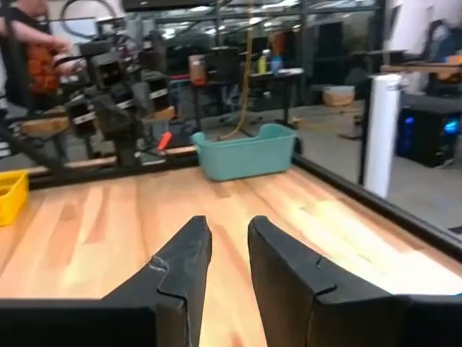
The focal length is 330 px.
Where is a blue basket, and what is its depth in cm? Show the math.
Pixel: (245, 158)
Opposite edges: (199, 157), (292, 146)
Span in pixels = √((292 - 199)² + (157 - 146)²) = 94 px
True span ≈ 19.0 cm
Distance from the camera = focal length × true span / span in pixels = 330 × 19.0 / 94 = 66.7 cm
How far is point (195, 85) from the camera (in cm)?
352.5
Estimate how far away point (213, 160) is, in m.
0.645
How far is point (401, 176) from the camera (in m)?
2.710
